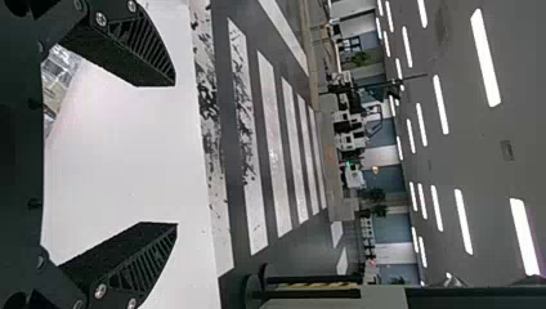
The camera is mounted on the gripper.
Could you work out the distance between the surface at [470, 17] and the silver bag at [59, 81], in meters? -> approx. 4.870 m
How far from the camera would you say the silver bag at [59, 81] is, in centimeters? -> approx. 35.0 cm
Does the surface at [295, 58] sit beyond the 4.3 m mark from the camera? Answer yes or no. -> yes
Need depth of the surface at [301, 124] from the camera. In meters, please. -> approx. 5.088 m
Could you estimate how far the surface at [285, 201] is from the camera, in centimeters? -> approx. 351.5 cm
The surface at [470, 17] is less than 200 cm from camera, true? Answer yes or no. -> no
